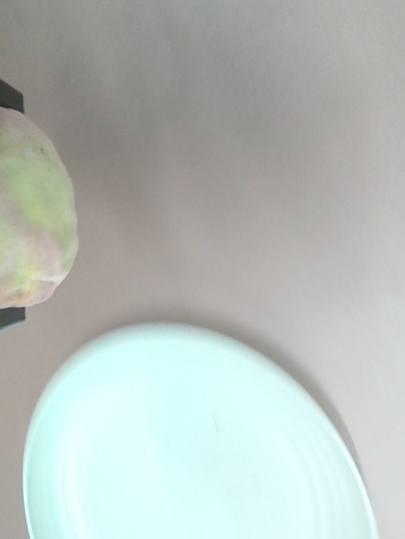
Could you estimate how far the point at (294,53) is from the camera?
Approximately 27.4 cm.
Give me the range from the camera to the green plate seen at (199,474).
30.4 cm, roughly.
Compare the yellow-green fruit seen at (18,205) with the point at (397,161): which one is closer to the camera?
That's the yellow-green fruit seen at (18,205).
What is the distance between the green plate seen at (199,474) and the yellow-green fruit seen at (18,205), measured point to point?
roughly 24.0 cm
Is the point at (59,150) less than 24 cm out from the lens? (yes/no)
No.
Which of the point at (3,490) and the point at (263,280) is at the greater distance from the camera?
That would be the point at (3,490).
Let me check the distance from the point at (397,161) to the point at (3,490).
roughly 36.6 cm
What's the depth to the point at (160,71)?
It's 30.2 cm away.
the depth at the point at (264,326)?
About 28.9 cm from the camera.
